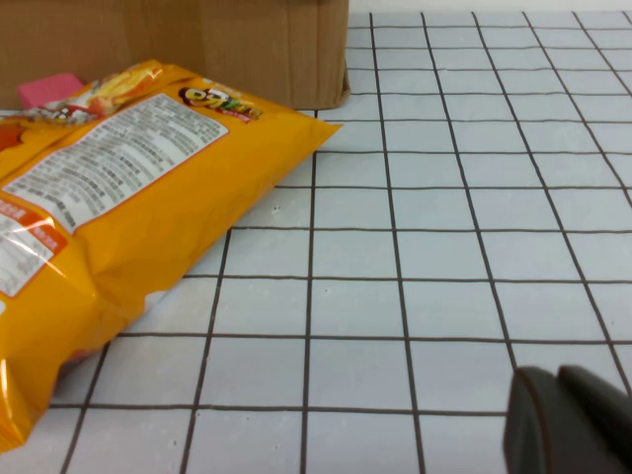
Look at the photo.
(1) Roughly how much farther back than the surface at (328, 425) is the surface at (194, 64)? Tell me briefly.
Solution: Something like 142 millimeters.
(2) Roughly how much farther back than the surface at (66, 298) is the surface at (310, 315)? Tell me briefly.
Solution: Something like 62 millimeters.
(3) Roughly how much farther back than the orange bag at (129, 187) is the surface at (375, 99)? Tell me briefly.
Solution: Something like 188 millimeters.
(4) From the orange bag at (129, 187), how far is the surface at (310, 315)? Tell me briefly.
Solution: I get 105 millimeters.
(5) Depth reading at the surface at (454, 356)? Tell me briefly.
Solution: I'd estimate 280 millimeters.
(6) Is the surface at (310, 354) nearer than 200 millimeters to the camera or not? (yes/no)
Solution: no
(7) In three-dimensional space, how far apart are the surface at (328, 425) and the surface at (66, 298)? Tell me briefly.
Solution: I'd say 118 millimeters.
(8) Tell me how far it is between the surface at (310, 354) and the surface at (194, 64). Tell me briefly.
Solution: Roughly 220 millimeters in a straight line.
